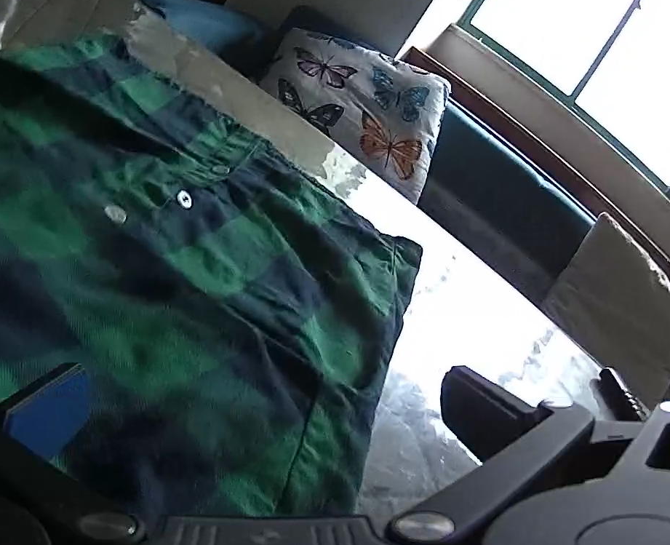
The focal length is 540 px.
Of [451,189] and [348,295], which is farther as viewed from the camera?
[451,189]

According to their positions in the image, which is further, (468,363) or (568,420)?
(468,363)

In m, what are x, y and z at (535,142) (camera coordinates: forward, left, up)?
(2.064, -0.830, 0.513)

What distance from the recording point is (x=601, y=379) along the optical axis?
558 mm

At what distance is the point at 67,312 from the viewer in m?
0.191

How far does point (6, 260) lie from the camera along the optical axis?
0.182 meters

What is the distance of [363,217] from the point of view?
484 mm

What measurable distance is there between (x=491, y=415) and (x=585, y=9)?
9.087 feet

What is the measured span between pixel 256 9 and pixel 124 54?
1.834 m

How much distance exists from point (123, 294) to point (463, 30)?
264.8 centimetres

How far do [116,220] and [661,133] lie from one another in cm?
273.5

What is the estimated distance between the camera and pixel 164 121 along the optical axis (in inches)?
16.40

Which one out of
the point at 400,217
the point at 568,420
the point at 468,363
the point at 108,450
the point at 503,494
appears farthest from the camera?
the point at 400,217

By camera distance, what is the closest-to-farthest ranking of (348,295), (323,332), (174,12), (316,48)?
(323,332) → (348,295) → (174,12) → (316,48)

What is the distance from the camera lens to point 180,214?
323 millimetres

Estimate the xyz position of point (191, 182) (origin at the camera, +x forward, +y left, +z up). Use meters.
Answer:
(0.351, 0.096, 0.061)

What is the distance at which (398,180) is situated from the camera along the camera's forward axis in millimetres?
1647

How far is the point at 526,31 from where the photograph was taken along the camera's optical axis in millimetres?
2379

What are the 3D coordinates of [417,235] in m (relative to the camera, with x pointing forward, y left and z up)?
(0.552, -0.086, 0.037)

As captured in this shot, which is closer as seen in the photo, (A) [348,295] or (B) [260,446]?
(B) [260,446]

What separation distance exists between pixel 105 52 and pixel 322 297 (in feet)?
1.024

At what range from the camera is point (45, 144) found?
292 mm

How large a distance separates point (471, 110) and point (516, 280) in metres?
0.740
